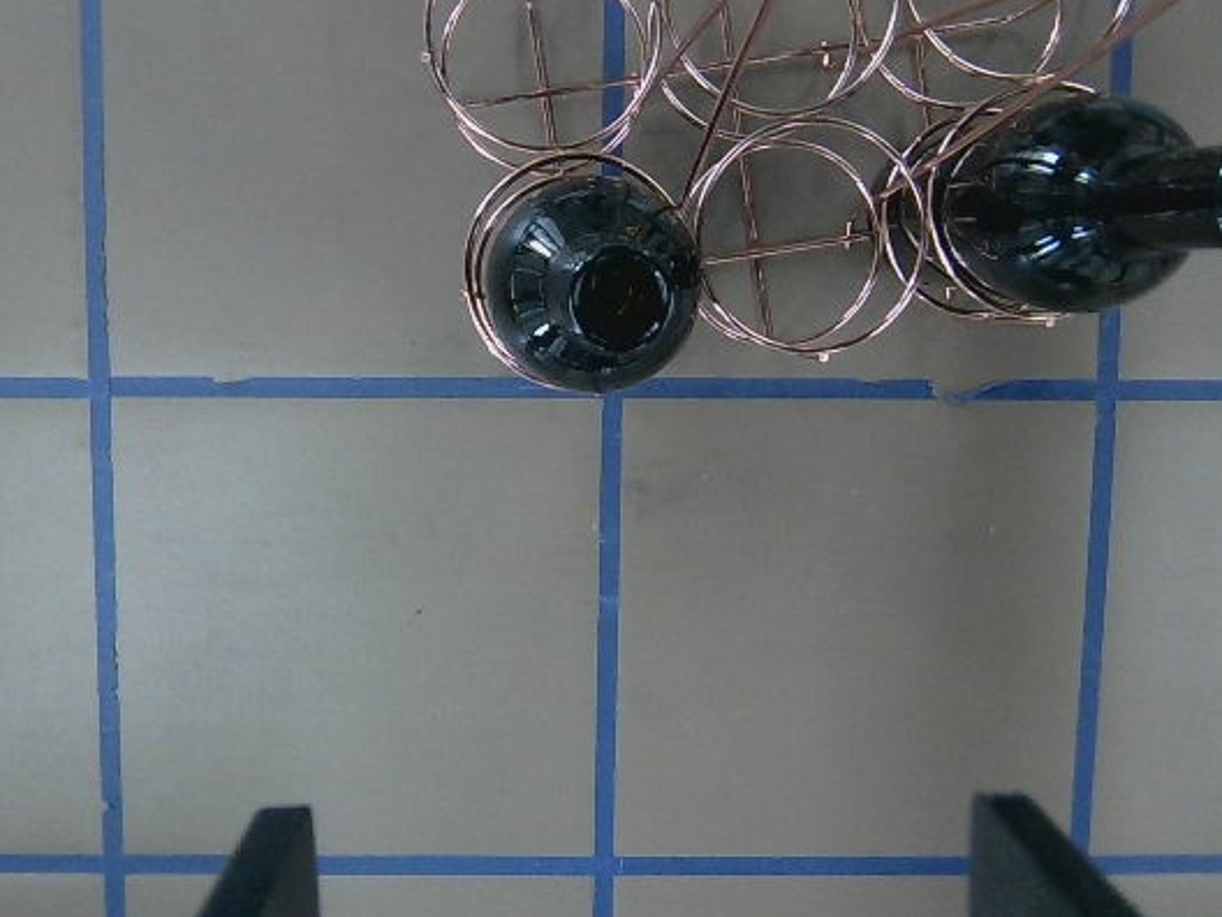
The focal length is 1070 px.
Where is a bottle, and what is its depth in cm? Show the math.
Location: (1088, 197)
Edge pixels: (1112, 98), (1112, 306)
Apparent size = 306 − 98 = 208 px
Actual size ≈ 6.6 cm
Distance = focal length × actual size ÷ apparent size = 1070 × 6.6 ÷ 208 = 34.0 cm
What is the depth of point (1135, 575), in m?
0.518
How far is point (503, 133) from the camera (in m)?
0.497
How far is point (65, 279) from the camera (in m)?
0.502
